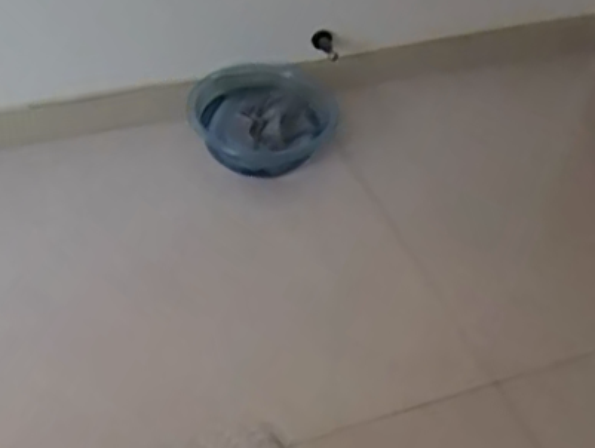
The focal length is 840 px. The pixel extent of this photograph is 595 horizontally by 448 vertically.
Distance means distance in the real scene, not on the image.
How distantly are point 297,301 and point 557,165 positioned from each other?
2.037 feet

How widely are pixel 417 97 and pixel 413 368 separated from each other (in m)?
0.621

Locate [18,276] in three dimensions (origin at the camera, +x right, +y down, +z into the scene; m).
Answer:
(-0.460, 0.087, 1.371)

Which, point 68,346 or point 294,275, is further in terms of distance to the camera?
point 294,275

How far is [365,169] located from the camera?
1.691m

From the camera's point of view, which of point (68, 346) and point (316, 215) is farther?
point (316, 215)

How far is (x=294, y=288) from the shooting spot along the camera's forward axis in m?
1.479

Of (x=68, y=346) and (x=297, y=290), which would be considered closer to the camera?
(x=68, y=346)

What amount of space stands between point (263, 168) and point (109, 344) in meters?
0.474

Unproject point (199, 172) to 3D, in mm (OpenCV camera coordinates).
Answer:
(-187, -98, 1602)

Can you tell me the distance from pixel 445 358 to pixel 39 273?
691 millimetres

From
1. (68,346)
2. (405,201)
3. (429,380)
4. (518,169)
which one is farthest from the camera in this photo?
(518,169)

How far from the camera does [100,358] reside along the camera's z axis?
127.6 cm

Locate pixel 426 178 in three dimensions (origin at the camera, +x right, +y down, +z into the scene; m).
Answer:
(0.244, -0.086, 1.608)

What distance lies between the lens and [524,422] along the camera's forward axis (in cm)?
136.1

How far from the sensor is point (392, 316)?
1.459m

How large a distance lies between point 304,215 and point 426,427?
1.402 ft

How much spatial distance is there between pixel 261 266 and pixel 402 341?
0.911 ft

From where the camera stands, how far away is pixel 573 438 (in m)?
1.373

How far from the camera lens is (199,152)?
1.620 meters

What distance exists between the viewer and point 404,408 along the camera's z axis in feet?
4.628

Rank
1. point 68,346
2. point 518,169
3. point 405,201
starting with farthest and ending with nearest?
point 518,169, point 405,201, point 68,346

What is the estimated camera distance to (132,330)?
4.313 ft
